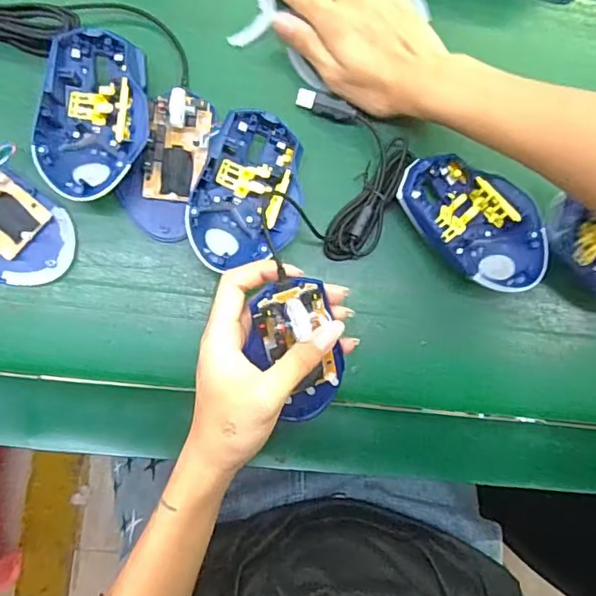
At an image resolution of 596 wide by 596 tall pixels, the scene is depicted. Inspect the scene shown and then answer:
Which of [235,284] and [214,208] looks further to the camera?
[214,208]

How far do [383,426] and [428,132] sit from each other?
23.6 cm

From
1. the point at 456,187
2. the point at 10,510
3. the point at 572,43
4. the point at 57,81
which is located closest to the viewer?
the point at 57,81

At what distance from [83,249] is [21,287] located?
5.0 cm

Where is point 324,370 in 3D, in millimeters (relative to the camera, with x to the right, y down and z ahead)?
(18, 50, 371)

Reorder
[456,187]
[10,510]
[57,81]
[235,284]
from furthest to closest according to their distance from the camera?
[10,510]
[456,187]
[57,81]
[235,284]

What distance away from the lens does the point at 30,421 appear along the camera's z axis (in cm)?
37.3

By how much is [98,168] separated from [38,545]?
958 millimetres

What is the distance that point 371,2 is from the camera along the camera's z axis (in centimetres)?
37.7

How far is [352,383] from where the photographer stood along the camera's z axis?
16.25 inches

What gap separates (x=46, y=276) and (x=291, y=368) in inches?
7.68

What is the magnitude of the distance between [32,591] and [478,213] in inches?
44.01

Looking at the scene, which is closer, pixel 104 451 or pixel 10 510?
pixel 104 451

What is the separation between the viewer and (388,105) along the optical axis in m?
0.394

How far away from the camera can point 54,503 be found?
3.518 feet

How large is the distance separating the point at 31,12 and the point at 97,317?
219 mm

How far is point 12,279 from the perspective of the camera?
379 millimetres

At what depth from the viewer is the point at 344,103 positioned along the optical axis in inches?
16.11

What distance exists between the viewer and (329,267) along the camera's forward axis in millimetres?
410

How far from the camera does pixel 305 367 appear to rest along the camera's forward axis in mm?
333

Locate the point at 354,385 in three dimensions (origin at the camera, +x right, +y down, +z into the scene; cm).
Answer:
(4.4, 6.8, 41.3)

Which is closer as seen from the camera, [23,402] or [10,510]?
[23,402]

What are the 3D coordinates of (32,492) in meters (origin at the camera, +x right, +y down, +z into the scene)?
(-0.521, 0.383, 1.048)
